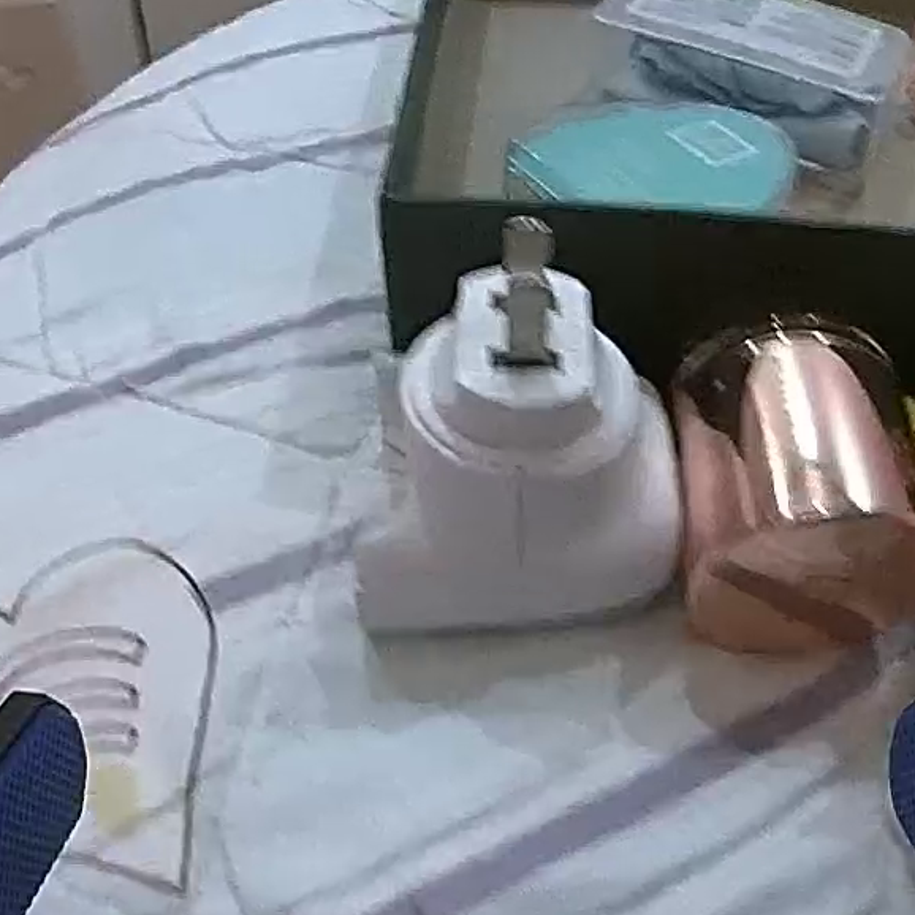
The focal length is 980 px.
(1) Which direction, left or right, would you tug the shiny pink metal cup to get it farther from the middle of the image? Format: JSON
Solution: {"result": "right"}
(2) Nudging the shiny pink metal cup so it sits nearer the image's vertical centre line means moving it which way, left or right? Format: JSON
Solution: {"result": "left"}
